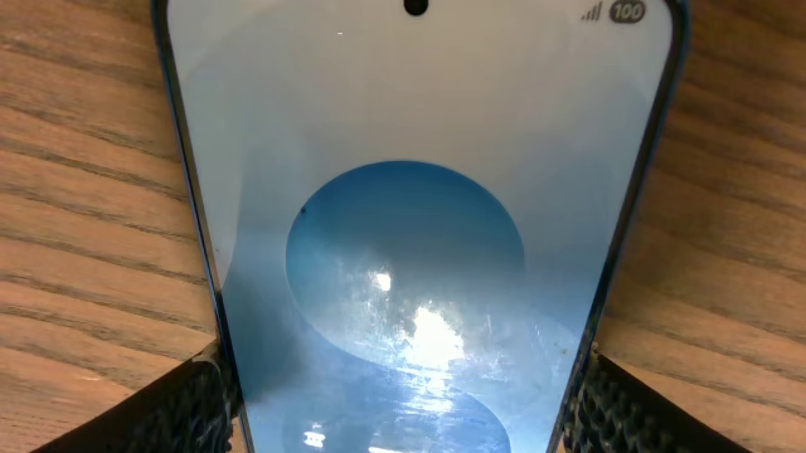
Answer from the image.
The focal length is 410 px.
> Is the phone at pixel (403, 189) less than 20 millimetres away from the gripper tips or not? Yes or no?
No.
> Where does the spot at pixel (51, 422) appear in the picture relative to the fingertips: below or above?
Below.
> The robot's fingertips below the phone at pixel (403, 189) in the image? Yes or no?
Yes.
